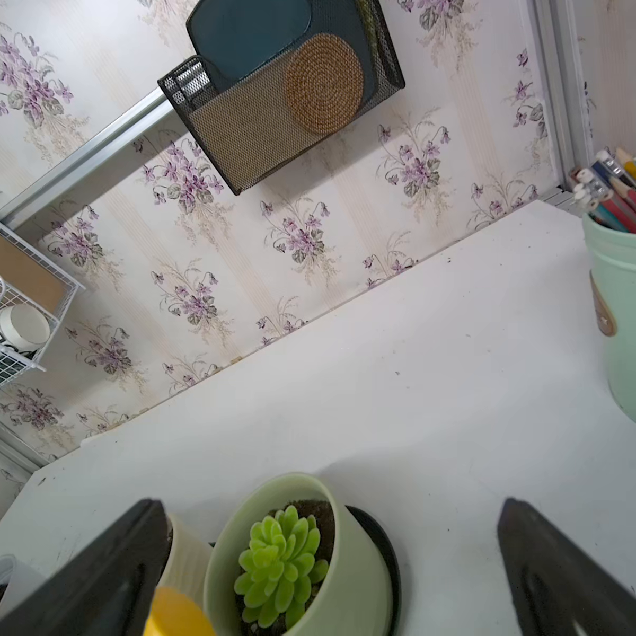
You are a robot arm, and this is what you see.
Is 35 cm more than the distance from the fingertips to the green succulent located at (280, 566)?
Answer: yep
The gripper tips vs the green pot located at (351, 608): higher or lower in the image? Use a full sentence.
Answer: The gripper tips are higher in the image.
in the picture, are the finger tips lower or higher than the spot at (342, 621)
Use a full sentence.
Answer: The finger tips are higher in the picture.
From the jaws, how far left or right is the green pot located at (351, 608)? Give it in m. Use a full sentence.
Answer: The lateral move that lines the hand up with the green pot located at (351, 608) is 0.014 m right.
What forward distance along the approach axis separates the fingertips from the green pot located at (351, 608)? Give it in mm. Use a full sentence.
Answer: The approach depth from the fingertips to the green pot located at (351, 608) is about 53 mm.
